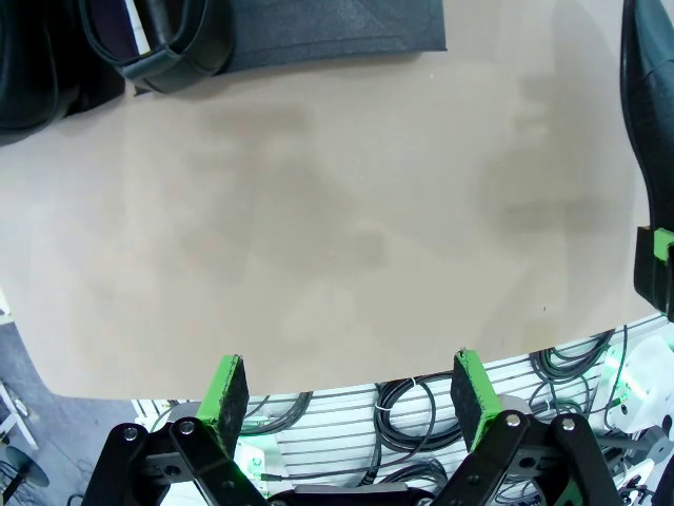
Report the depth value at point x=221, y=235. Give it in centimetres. 31.4 centimetres
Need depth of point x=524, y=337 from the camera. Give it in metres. 0.359 metres
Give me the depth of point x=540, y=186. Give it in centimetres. 30.8 centimetres
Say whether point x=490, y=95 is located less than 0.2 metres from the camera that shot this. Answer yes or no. no
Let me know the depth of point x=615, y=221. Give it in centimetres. 32.2 centimetres
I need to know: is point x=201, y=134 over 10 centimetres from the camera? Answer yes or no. yes
